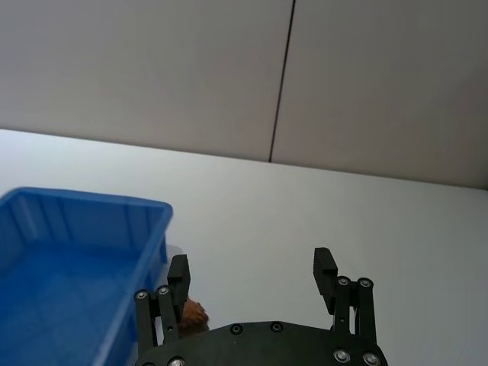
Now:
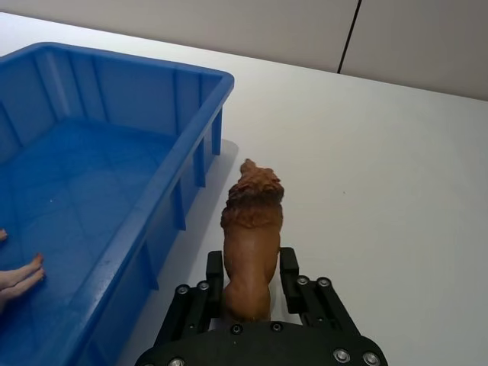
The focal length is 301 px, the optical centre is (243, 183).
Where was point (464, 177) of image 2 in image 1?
[360, 256]
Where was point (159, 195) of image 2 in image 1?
[115, 337]
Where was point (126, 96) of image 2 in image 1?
[87, 222]
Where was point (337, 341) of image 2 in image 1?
on the gripper
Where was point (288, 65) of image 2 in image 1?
[227, 159]
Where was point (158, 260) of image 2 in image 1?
out of view
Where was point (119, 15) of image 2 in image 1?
[78, 123]
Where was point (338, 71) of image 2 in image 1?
[269, 159]
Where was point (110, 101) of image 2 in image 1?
[74, 226]
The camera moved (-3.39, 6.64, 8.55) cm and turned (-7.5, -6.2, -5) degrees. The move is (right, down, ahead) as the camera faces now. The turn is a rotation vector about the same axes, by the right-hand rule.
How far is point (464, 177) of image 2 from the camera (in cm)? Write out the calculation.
Same point in image 1: (360, 256)
Lens distortion: small
Without the rotation = (360, 256) rotated by (7.5, 6.2, 5) degrees = (390, 229)
Shift in x = 390 − 464 = -74 px
Pixels from centre = 390 − 243 = 147 px
Depth = (focal length × move right − pixels from centre × move ahead) / shift = (301 × (-3.39) − 147 × 8.55) / (-74) = (-1020.39 − 1256.85) / (-74) = -2277.24 / (-74) = 30.8 cm
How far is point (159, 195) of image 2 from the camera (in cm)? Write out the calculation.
Same point in image 1: (115, 337)
Lens distortion: small
Without the rotation = (115, 337) rotated by (7.5, 6.2, 5) degrees = (147, 276)
Shift in y = 276 − 195 = 81 px
Pixels from centre = 276 − 183 = 93 px
Depth = (focal length × move down − pixels from centre × move ahead) / shift = (301 × 6.64 − 93 × 8.55) / 81 = (1998.64 − 795.15) / 81 = 1203.49 / 81 = 14.9 cm
